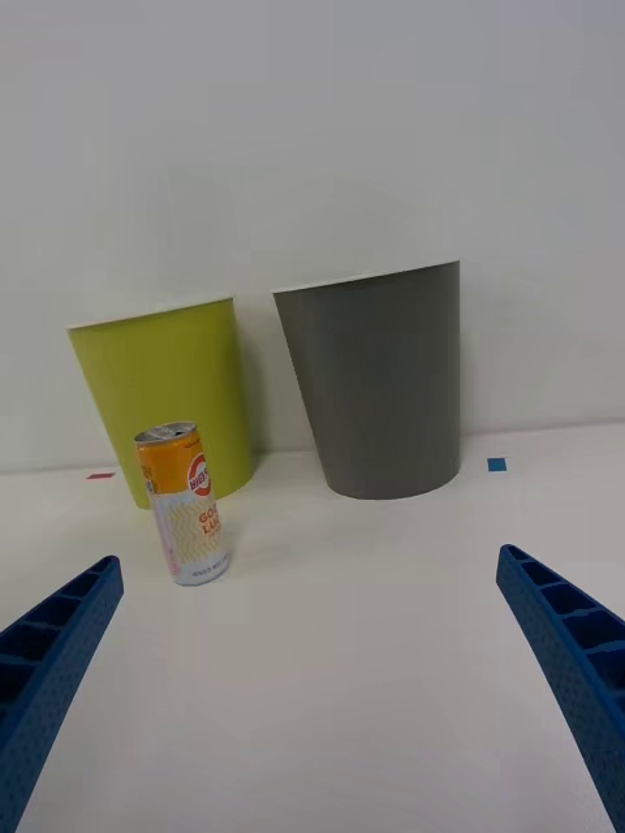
Ignore everything else; how wide is the can in inches? -> 1.9 inches, roughly.
Determine the physical width of the gray bin. In inches, please. -> Somewhere near 6.4 inches.
how far is the can at pixel (179, 484) from the gray bin at pixel (380, 380) in real life
In inches, please. -> It's about 8.3 inches.
I want to know how far the can is from the camera. In inches, please. -> I'd say 16.2 inches.
Length of the can in inches? -> I'd say 5.5 inches.
Find the distance between the gray bin and the camera. In inches, please. -> I'd estimate 19.3 inches.
